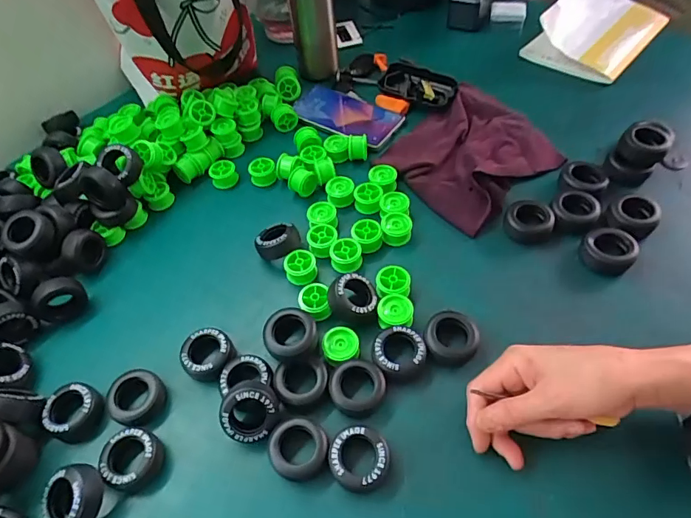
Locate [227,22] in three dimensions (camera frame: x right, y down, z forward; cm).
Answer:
(-14.6, -29.1, 55.9)

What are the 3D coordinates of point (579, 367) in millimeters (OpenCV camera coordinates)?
(168, 78, 336)

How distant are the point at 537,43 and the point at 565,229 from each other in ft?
1.106

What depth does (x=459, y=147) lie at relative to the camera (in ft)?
1.888

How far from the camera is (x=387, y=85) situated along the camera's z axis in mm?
632

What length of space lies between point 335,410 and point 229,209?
0.285 m

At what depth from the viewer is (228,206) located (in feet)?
1.858

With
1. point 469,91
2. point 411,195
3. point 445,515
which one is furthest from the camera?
point 469,91

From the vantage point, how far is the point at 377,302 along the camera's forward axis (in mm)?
458

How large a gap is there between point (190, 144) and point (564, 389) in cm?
49.2

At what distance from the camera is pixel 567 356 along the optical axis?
350mm

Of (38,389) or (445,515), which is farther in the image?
(38,389)

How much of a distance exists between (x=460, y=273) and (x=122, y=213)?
0.391 meters

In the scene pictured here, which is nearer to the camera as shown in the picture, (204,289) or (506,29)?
(204,289)

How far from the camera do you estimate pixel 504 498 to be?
1.182ft

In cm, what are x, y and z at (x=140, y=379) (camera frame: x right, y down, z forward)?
(-19.1, 11.3, 42.1)

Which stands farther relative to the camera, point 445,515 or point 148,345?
point 148,345

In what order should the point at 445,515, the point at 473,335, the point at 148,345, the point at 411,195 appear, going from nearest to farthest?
1. the point at 445,515
2. the point at 473,335
3. the point at 148,345
4. the point at 411,195

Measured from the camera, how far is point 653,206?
49.7 cm

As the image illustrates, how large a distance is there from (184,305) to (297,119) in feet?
0.958

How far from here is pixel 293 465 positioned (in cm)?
37.1

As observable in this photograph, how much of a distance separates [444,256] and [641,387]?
217mm

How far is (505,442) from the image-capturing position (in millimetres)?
373
